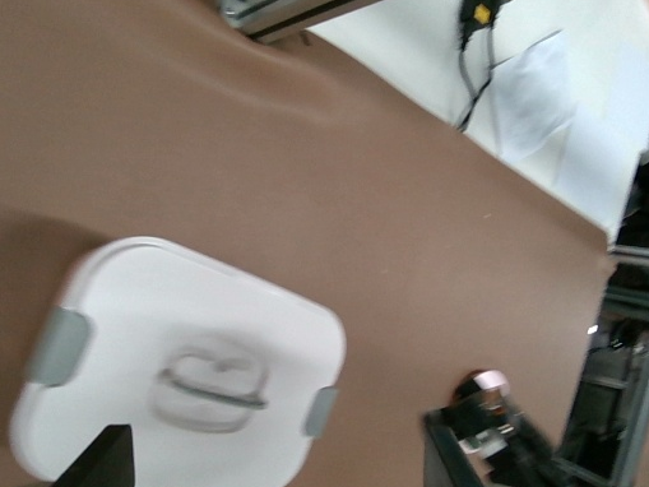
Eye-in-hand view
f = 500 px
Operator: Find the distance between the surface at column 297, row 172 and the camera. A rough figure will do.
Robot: 0.71 metres.
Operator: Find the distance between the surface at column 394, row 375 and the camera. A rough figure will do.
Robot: 0.89 metres.
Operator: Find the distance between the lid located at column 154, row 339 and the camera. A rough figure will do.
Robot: 0.46 metres.
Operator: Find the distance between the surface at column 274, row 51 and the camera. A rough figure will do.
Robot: 0.67 metres.
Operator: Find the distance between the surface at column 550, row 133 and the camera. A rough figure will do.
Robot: 1.09 metres.
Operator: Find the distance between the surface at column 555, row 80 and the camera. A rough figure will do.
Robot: 1.08 metres.
